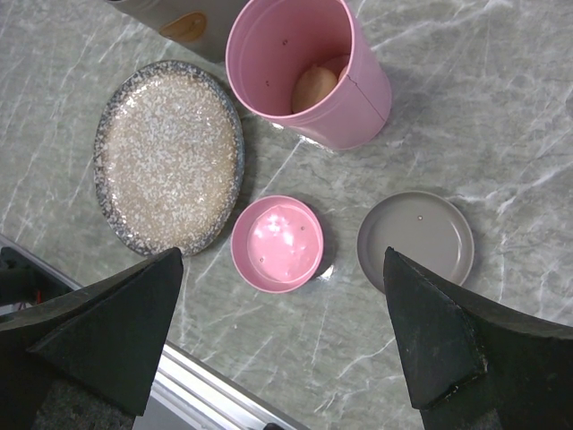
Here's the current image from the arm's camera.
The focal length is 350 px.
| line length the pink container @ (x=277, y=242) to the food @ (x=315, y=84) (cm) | 18.5 |
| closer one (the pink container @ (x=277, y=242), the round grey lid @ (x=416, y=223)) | round grey lid |
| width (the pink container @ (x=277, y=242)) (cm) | 10.9 |
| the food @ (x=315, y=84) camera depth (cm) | 37.4 |
